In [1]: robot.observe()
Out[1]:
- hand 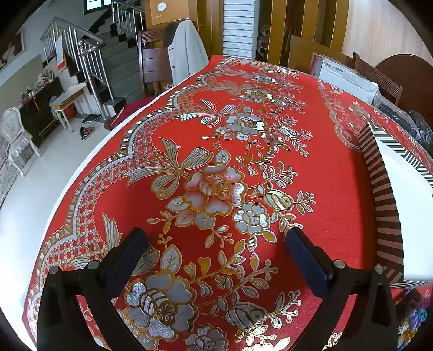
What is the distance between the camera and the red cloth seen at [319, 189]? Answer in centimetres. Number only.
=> 13.7
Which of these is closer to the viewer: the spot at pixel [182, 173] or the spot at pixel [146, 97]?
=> spot at pixel [182, 173]
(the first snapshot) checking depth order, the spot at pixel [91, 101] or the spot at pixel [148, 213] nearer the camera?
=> spot at pixel [148, 213]
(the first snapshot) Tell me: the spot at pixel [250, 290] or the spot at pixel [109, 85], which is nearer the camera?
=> spot at pixel [250, 290]
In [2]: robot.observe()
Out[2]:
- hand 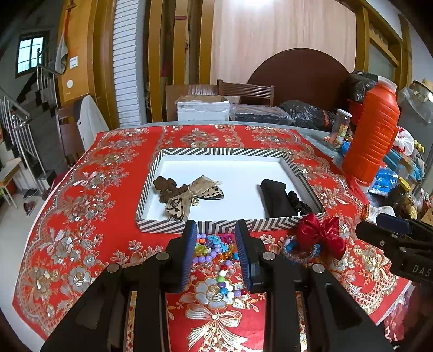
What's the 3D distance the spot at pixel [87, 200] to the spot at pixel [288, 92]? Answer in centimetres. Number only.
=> 138.1
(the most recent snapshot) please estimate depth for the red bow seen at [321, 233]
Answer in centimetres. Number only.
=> 22.6
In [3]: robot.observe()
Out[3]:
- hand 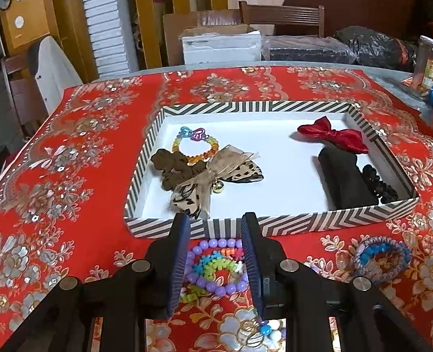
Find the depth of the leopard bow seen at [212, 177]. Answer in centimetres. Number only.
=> 27.0
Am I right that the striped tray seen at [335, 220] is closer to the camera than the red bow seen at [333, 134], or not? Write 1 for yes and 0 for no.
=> 1
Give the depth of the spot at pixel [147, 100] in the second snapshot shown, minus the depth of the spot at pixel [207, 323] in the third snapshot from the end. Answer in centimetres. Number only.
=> 106.6
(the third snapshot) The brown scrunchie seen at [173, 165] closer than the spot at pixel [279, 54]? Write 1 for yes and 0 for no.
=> 1
